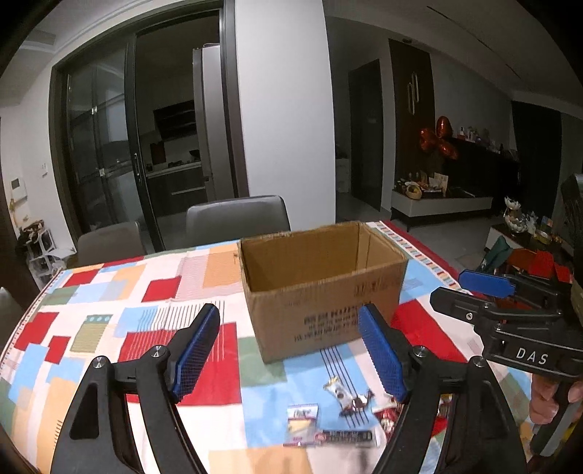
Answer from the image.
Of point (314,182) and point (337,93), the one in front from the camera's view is point (314,182).
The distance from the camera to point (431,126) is 2.04 metres.
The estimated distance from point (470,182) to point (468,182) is 0.05 metres.
